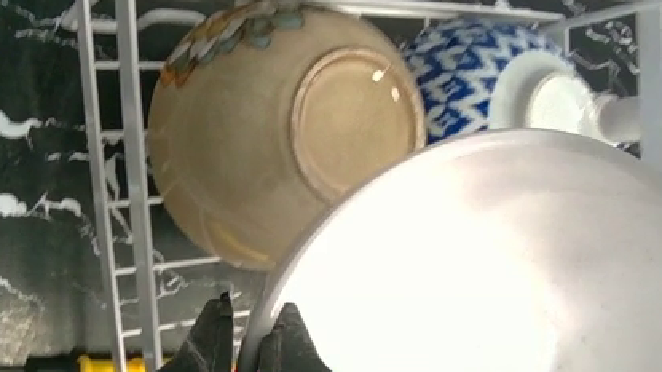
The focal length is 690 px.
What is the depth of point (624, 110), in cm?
38.0
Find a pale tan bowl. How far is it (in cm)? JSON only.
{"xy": [286, 114], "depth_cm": 23.5}
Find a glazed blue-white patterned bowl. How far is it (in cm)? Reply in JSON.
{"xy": [479, 59], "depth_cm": 30.7}
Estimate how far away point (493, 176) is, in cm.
14.2
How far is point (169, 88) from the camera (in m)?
0.261
